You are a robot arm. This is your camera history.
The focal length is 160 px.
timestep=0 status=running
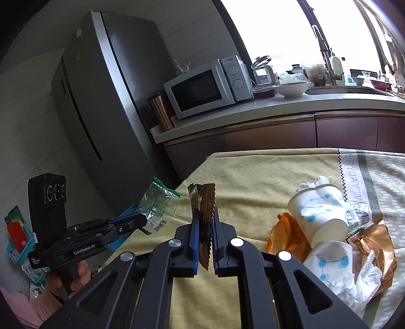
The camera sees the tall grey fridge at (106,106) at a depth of 64.2 centimeters.
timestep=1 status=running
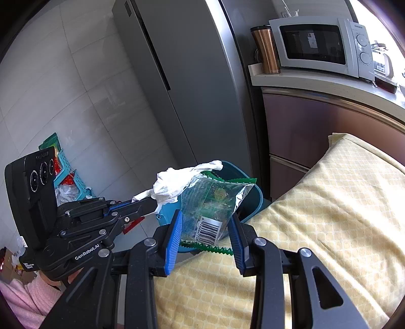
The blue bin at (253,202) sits 29.7 centimeters from the camera.
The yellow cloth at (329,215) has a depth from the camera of 13.7 centimeters.
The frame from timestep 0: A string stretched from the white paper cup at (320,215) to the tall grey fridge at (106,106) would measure 91.2 centimeters.
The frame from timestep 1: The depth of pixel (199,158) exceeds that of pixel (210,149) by 19.8 centimeters.
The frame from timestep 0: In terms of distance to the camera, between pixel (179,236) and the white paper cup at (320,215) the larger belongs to the white paper cup at (320,215).
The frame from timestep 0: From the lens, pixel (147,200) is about 20.2 centimeters away.
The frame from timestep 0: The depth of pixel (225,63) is 60.6 centimeters.
